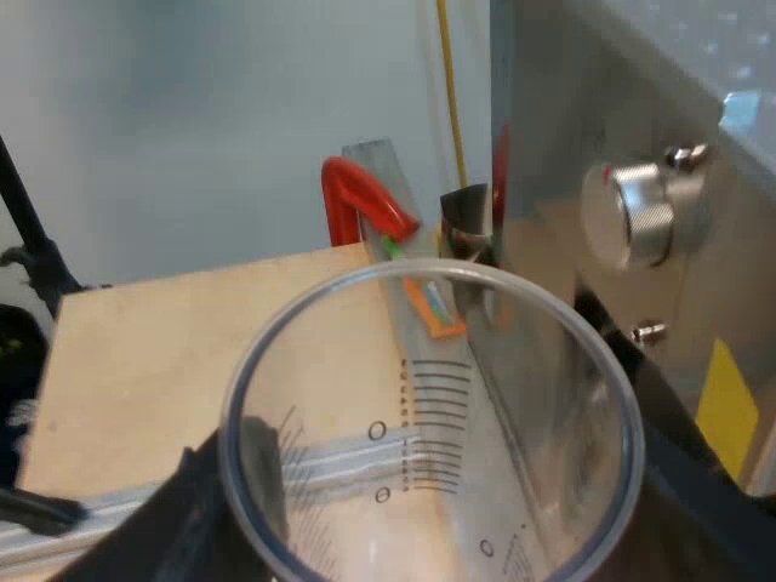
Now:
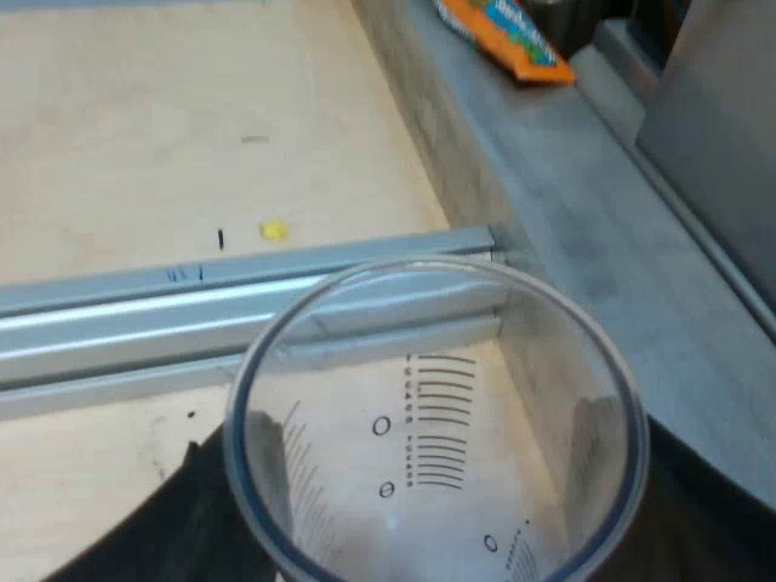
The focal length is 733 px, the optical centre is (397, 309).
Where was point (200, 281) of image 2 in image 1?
hidden
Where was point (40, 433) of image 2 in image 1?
hidden
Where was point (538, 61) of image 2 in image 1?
[445, 325]
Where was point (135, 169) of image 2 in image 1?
hidden
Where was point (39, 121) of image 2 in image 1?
[187, 360]
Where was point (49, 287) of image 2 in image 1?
hidden
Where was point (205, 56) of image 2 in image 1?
[276, 302]
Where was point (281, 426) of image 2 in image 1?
moved
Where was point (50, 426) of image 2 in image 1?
hidden
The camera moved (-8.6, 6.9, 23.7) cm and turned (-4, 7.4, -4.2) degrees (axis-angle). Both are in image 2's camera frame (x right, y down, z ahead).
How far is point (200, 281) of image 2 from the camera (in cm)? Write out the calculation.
Match in image 1: hidden, so can't triangulate
Estimated depth ≈ 23.1 cm
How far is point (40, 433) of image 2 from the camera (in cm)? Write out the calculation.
Match in image 1: hidden, so can't triangulate
Estimated depth ≈ 22.3 cm
